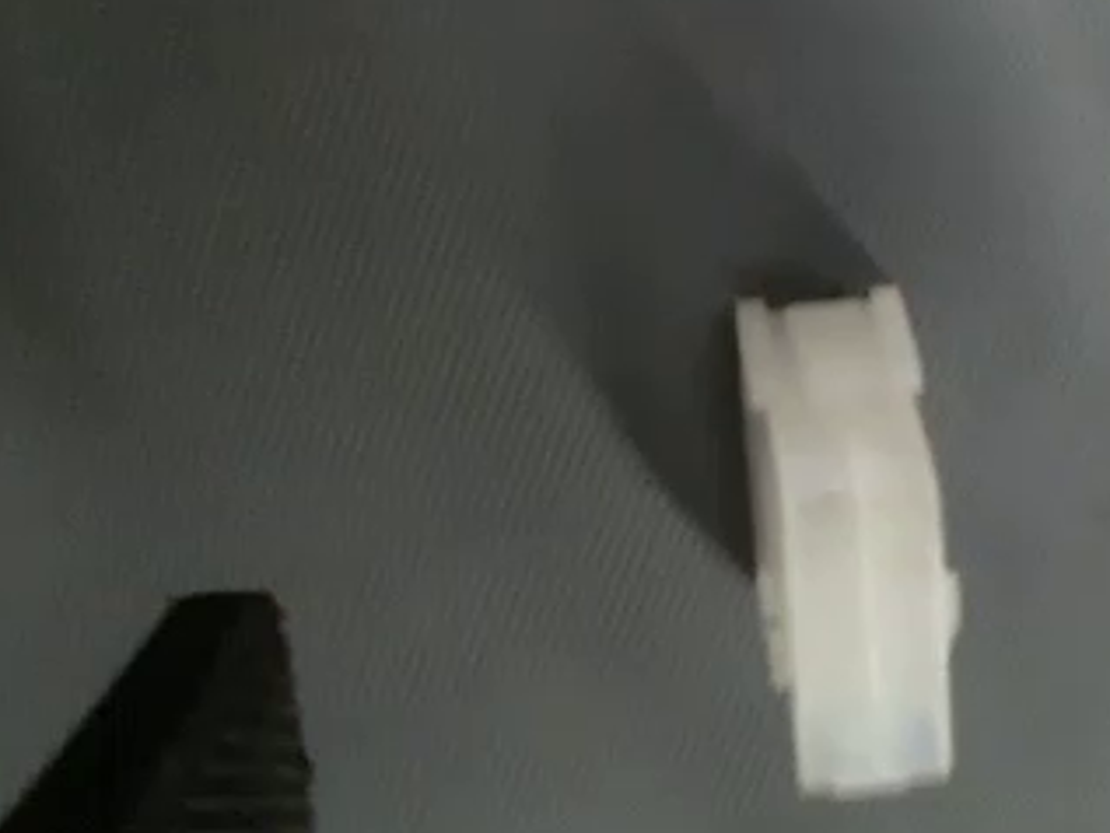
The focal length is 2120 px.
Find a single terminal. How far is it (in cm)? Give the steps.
Location: (849, 533)
Opposite edges: (827, 297), (879, 792)
Size in pixels = √((879 - 827)² + (792 - 297)²) = 498 px
True size ≈ 3.2 cm
Depth = focal length · true size / size in pixels = 2120 · 3.2 / 498 = 13.6 cm
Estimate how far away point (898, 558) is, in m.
0.131
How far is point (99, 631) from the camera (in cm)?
15.6
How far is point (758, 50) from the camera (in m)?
0.143
